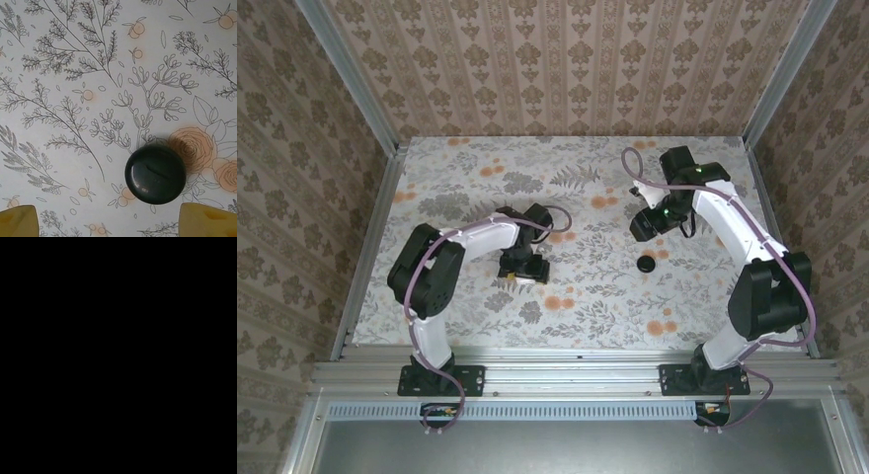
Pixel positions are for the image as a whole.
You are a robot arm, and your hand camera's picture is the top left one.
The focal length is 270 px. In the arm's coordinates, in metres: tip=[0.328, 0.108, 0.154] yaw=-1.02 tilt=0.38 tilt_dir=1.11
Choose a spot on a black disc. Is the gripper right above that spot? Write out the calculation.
Black disc: at (155, 174)
Going straight down, the gripper lands at: (141, 135)
Offset right in the picture: about 0.014 m
Offset up in the picture: about -0.027 m
Picture right, in the arm's axes = (cos(yaw), sin(yaw)) = (cos(-1.02), sin(-1.02)) = (0.523, -0.852)
Picture up, in the arm's axes = (-sin(yaw), cos(yaw)) = (0.852, 0.523)
Move = offset right * picture right + offset up * picture up = 0.014 * (0.523, -0.852) + (-0.027) * (0.852, 0.523) = (-0.016, -0.026) m
Goal = tip + move = (0.328, 0.108) + (-0.016, -0.026) = (0.312, 0.082) m
Distance to move = sqrt((-0.016)^2 + (-0.026)^2) = 0.031 m
Lined up (within 0.02 m)? 0.031 >= 0.02, so no
